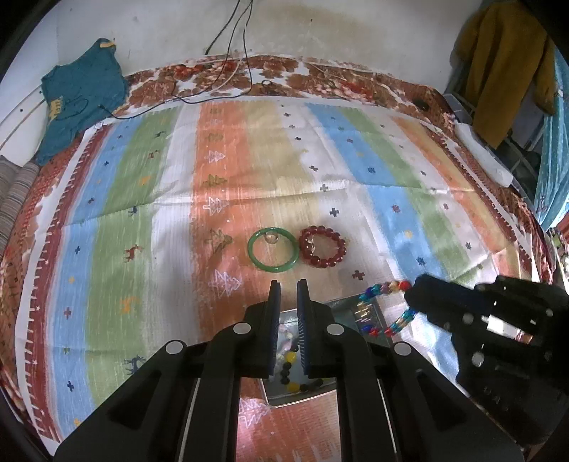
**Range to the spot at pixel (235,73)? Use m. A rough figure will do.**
around 0.64m

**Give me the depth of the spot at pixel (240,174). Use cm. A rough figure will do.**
around 38cm

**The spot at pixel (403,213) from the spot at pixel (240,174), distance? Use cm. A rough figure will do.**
around 32cm

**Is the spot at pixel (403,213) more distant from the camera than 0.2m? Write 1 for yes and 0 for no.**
1

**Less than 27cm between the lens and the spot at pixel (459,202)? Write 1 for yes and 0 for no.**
0

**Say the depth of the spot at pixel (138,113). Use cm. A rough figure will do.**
around 48cm

